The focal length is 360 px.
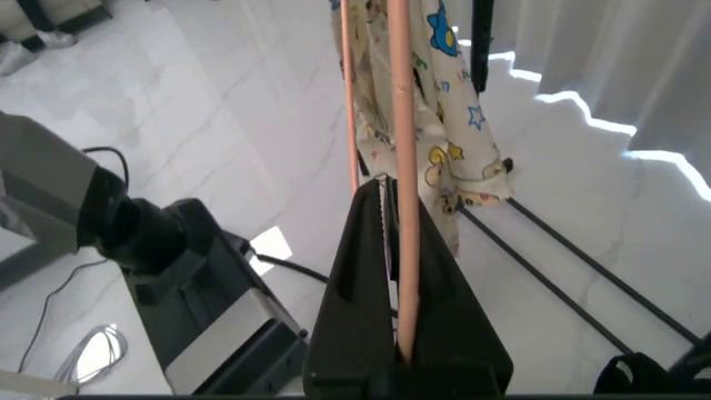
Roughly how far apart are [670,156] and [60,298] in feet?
7.309

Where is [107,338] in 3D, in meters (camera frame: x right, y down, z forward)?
(-0.850, 0.476, 1.219)

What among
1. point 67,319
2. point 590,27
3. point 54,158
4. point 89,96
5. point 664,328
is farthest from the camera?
point 89,96

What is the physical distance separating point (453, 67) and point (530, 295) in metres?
0.891

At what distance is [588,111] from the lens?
1296mm

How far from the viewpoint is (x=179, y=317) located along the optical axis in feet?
1.458

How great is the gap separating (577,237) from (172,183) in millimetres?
1583

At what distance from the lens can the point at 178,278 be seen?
0.468 m

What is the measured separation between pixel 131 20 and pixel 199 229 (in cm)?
298.6

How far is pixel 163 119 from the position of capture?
6.159 feet

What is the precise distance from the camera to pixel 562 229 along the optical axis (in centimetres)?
112.8

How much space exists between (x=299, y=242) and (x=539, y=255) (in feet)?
2.597

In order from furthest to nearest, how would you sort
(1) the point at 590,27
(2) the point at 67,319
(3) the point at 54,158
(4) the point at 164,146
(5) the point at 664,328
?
(4) the point at 164,146 > (2) the point at 67,319 > (1) the point at 590,27 > (5) the point at 664,328 > (3) the point at 54,158

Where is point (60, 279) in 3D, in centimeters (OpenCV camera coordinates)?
(-118.5, 32.1, 142.8)

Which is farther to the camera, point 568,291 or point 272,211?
point 272,211

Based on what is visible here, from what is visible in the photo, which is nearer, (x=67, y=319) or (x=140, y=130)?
(x=67, y=319)

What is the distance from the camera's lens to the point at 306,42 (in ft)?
6.701

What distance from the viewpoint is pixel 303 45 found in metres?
2.031

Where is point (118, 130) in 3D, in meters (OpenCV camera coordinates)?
(-1.265, -0.374, 1.907)

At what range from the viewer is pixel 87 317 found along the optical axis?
1.288 meters

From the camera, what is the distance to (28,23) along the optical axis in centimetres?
251.8

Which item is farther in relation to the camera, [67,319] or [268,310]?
[67,319]

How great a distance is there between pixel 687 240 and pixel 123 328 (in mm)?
1798
